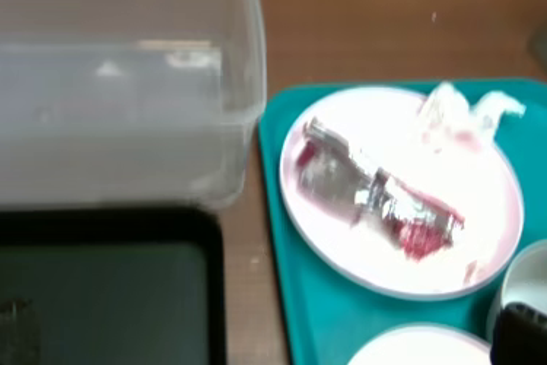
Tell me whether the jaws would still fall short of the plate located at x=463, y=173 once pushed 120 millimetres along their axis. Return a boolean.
true
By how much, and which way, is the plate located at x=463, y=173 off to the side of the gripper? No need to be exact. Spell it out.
right by one hundred sixty millimetres
